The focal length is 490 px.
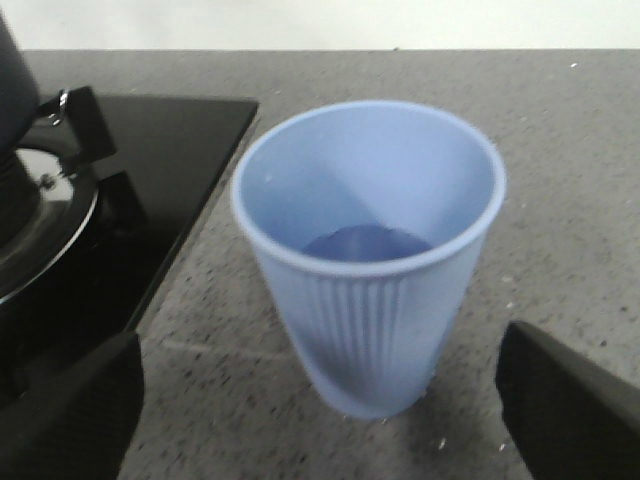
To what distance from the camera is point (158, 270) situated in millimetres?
275

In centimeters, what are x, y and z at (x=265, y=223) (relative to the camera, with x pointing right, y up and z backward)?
(-2.0, 0.2, -16.9)

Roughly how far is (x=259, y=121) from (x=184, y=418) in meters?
0.245

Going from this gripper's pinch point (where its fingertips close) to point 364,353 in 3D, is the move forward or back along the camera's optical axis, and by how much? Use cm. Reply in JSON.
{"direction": "forward", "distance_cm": 4.1}

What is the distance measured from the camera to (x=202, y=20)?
1.566 feet

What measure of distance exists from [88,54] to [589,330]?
20.14 inches

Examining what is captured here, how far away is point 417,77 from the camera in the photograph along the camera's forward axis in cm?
41.9

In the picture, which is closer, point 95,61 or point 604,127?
point 604,127

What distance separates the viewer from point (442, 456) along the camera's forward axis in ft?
0.635

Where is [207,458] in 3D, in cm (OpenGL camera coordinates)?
(-4.7, -9.3, -20.0)

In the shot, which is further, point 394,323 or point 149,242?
point 149,242

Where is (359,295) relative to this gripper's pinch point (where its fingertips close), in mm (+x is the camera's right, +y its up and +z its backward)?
(9, 14, -16)

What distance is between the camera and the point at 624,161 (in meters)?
0.318

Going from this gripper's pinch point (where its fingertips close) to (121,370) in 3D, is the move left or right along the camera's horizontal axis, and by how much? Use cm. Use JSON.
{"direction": "left", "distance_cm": 4.3}

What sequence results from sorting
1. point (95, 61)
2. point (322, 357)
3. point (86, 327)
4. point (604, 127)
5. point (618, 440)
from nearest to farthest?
point (618, 440) → point (322, 357) → point (86, 327) → point (604, 127) → point (95, 61)

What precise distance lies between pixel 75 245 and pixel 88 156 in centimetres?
7.0

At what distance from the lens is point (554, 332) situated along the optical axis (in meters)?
0.231

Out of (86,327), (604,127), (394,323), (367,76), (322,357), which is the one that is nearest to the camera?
(394,323)

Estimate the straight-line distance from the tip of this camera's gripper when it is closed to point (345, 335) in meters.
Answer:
0.035

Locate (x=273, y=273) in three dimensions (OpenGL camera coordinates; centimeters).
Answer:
(-1.5, -1.3, -14.7)

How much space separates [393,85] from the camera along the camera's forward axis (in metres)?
0.414

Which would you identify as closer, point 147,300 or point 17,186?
point 147,300

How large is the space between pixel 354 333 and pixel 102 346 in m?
0.073

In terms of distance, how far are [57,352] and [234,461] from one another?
108 millimetres

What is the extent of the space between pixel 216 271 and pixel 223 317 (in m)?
0.034

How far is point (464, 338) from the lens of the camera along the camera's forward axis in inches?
9.13

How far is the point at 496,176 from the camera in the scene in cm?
14.8
